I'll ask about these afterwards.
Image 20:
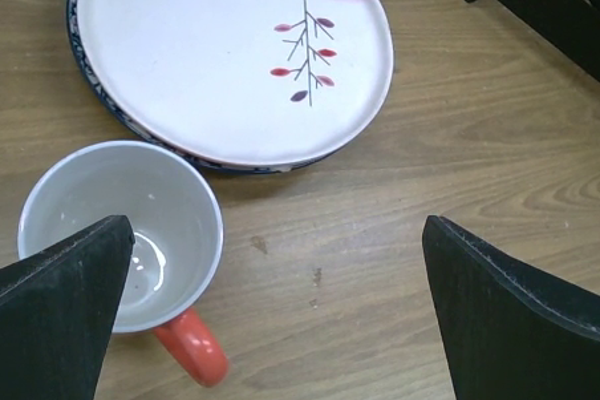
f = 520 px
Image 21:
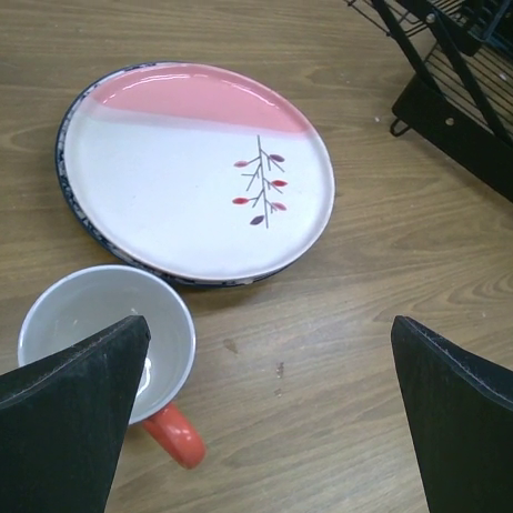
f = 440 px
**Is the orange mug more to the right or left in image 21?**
left

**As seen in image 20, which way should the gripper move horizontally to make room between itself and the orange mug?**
right

